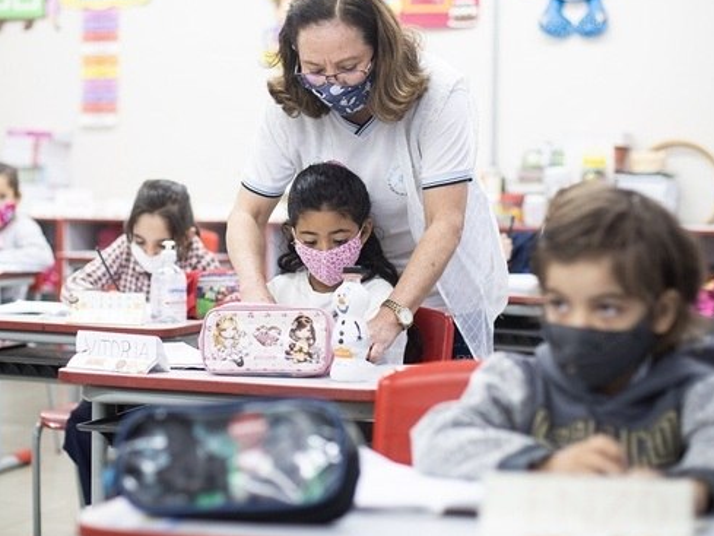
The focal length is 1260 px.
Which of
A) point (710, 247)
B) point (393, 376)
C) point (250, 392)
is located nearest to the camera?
point (393, 376)

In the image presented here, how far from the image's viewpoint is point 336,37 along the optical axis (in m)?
2.54

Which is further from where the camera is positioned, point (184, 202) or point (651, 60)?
point (651, 60)

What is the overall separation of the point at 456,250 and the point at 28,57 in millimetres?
5849

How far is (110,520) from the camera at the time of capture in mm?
1288

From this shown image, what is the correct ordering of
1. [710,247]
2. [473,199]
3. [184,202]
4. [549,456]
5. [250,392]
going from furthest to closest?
1. [710,247]
2. [184,202]
3. [473,199]
4. [250,392]
5. [549,456]

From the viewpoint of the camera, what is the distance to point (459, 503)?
135 cm

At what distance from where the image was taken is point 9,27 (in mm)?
8042

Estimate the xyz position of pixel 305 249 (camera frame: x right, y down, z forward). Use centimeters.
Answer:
(-11, -4, 281)

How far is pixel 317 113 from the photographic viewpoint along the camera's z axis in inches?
108

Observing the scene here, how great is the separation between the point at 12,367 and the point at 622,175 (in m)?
4.00

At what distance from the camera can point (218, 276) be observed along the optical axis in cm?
363

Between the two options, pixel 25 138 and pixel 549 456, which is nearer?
pixel 549 456

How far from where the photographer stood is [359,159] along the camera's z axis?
279 centimetres

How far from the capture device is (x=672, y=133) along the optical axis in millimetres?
6781

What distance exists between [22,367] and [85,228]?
3.83 meters

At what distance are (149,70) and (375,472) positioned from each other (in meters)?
6.50

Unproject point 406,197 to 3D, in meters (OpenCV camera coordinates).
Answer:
(0.11, -0.15, 2.79)

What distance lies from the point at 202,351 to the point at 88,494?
0.99 metres

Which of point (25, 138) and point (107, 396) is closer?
point (107, 396)

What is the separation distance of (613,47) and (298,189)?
4428 millimetres

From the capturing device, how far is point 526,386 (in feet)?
4.94

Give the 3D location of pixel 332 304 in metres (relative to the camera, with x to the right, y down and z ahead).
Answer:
(-0.05, 0.07, 2.56)
